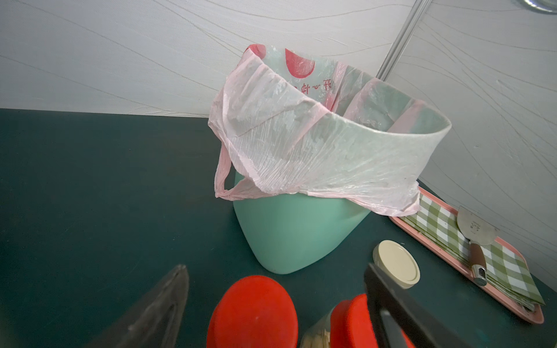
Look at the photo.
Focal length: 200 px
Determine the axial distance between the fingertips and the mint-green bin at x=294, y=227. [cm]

11.0

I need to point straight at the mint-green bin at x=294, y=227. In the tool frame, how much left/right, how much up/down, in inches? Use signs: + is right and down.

[+0.9, +2.8]

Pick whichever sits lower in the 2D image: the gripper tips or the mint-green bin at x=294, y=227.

the gripper tips

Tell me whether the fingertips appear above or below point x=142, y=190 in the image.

below

